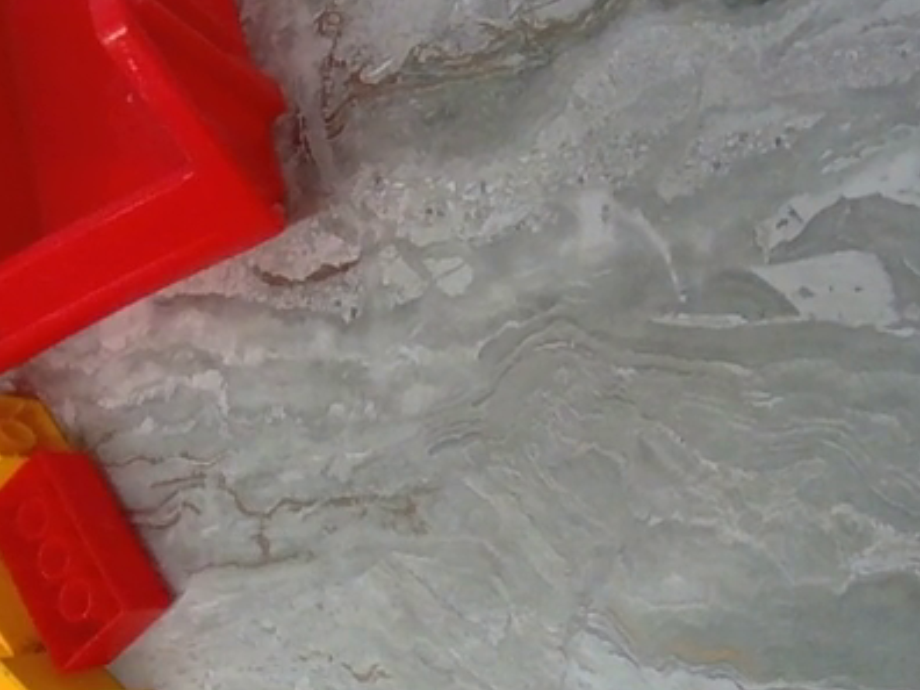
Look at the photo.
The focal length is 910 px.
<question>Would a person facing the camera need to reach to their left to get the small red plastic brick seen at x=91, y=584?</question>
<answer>no</answer>
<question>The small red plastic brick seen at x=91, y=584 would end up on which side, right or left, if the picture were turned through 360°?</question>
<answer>left</answer>
